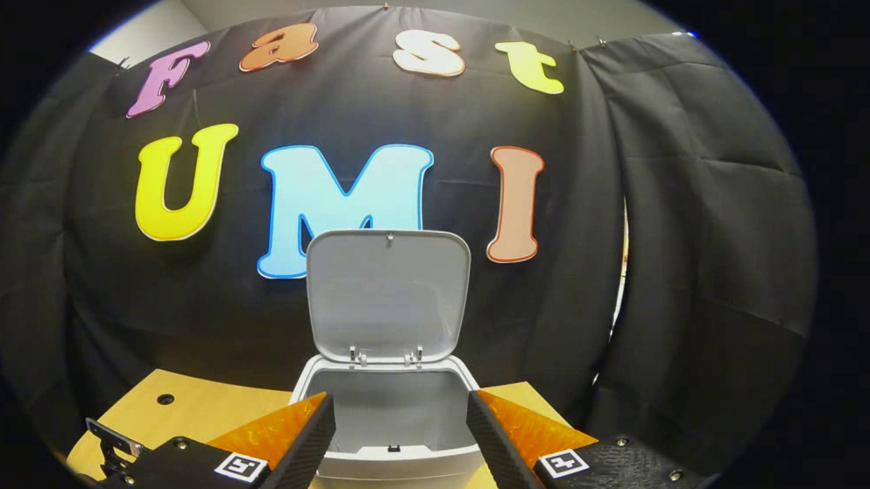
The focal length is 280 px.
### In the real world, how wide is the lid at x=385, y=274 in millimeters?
183 mm

